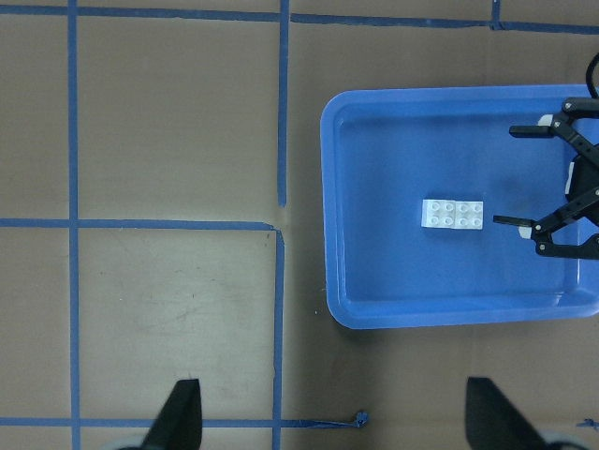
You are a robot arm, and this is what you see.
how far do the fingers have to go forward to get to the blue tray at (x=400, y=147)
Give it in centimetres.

About 36.7 cm.

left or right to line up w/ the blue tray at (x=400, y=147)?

Right.

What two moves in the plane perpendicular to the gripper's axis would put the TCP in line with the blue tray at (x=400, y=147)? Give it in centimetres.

Right: 10.0 cm; up: 11.0 cm.

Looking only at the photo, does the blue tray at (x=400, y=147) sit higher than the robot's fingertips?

Yes.

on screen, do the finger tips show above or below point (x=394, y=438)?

Above.

